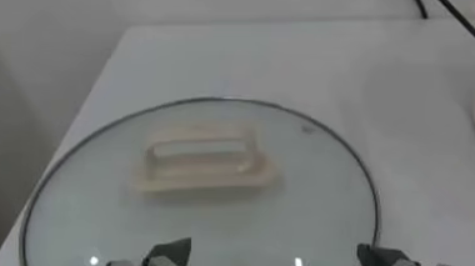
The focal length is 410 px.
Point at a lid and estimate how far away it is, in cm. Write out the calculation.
Position in the image: (228, 172)
Opposite edges: (21, 262), (361, 164)
Apparent span = √((361 − 21)² + (262 − 164)²) = 354 px
Actual span ≈ 28.0 cm
Distance = focal length × actual span / apparent span = 410 × 28.0 / 354 = 32.4 cm
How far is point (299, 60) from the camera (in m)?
0.530
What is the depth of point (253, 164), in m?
0.319
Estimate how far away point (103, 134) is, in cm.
40.5
